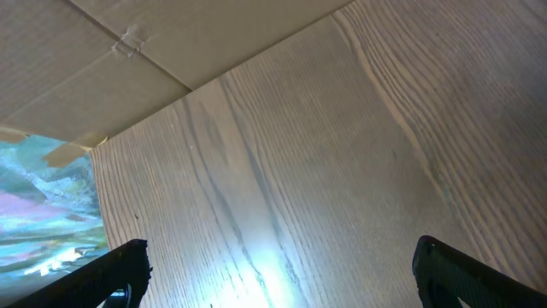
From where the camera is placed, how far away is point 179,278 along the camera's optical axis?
1.225 ft

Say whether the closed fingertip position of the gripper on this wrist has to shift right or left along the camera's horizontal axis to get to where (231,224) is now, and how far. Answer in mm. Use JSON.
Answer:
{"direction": "left", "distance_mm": 58}

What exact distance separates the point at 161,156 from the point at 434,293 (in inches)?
16.06

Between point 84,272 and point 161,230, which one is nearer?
point 84,272

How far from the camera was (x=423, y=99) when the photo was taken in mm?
340

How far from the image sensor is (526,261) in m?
0.279

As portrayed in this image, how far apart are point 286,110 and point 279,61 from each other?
0.080 meters

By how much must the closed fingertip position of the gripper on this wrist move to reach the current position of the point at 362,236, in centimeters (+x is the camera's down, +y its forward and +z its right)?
(6.2, 22.9, 10.3)

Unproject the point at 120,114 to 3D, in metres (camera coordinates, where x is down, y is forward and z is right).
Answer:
(-0.061, 0.417, -0.235)

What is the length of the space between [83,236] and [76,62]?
277 mm

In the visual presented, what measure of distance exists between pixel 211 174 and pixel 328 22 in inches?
10.86

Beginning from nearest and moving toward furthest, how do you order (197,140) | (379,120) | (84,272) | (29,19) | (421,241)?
(84,272)
(421,241)
(29,19)
(379,120)
(197,140)

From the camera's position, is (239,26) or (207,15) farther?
(239,26)

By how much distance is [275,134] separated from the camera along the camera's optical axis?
0.382 metres

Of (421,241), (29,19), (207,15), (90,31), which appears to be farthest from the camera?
(207,15)

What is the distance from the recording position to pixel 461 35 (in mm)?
345

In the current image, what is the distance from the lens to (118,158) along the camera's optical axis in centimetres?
44.6

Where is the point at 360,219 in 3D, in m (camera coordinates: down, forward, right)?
(0.077, 0.329, 0.101)

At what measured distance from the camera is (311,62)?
0.392m

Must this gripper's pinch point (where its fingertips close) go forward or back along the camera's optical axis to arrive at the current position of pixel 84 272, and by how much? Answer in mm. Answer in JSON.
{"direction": "back", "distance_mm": 26}

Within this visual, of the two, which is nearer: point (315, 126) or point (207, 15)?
point (207, 15)

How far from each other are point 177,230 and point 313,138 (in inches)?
9.01

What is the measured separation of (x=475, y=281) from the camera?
0.217 feet

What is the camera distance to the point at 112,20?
284 millimetres

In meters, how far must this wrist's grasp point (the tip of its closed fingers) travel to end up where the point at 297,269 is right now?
0.264

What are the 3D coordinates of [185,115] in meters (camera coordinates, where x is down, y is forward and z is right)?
(-0.060, 0.428, -0.138)

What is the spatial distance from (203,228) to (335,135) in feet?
0.712
